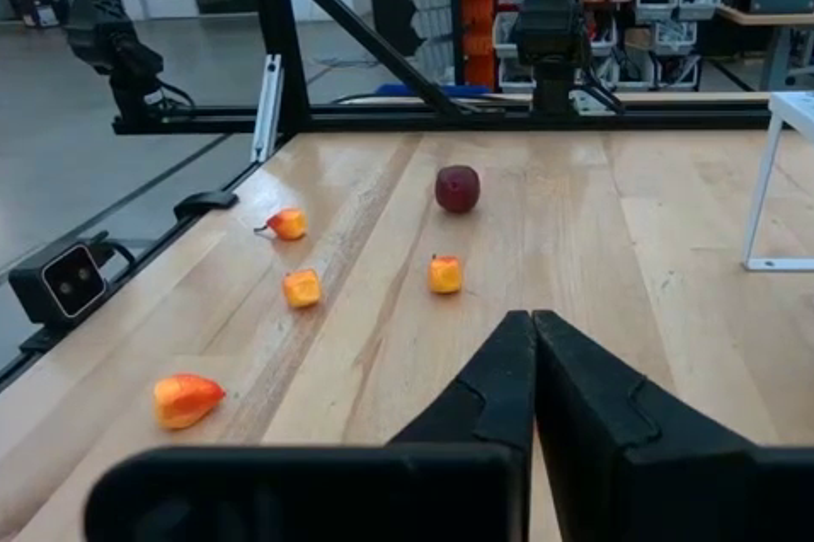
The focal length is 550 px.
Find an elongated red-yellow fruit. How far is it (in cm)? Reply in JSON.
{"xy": [189, 394], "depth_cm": 31.0}
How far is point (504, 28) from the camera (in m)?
2.476
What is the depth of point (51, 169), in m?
3.071
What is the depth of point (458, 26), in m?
2.649
